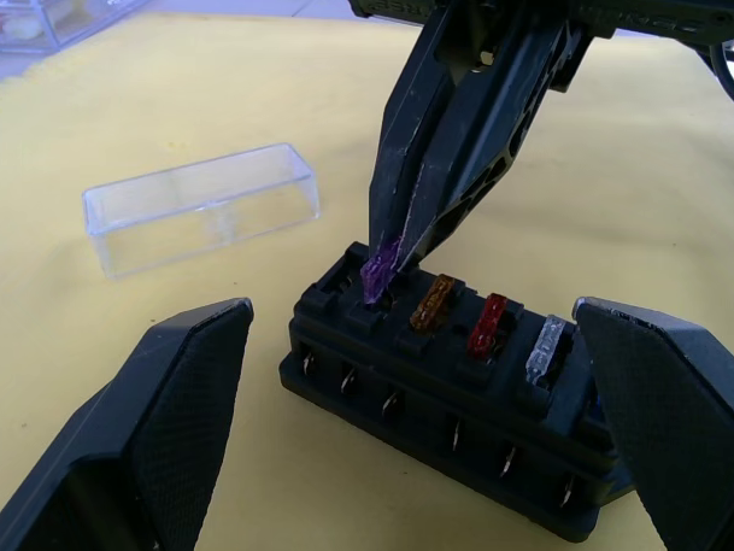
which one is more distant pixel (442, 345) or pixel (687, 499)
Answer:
Pixel (442, 345).
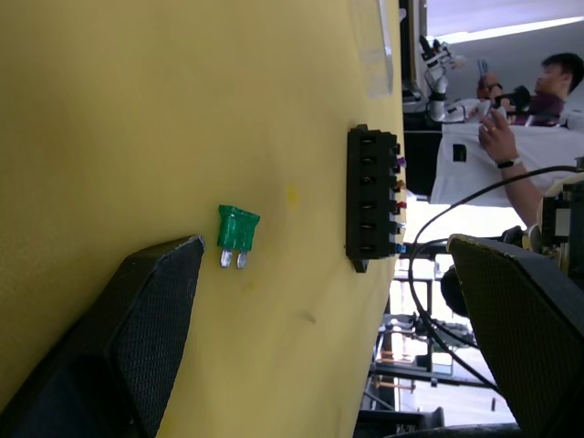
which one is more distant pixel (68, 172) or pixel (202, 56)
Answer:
Pixel (202, 56).
